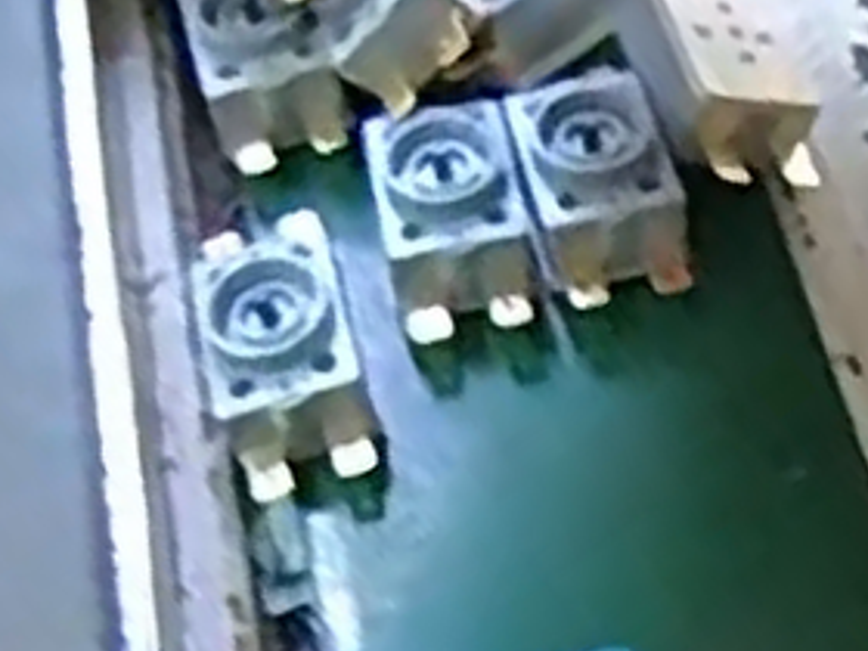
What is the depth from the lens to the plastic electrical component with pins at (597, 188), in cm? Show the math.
Opposite edges: (598, 68), (661, 295)
Real span across the view ≈ 4.4 cm
Apparent span = √((661 - 598)² + (295 - 68)²) = 236 px
Focal length ≈ 1840 px
Depth = focal length · real span / apparent span = 1840 · 4.4 / 236 = 34.3 cm
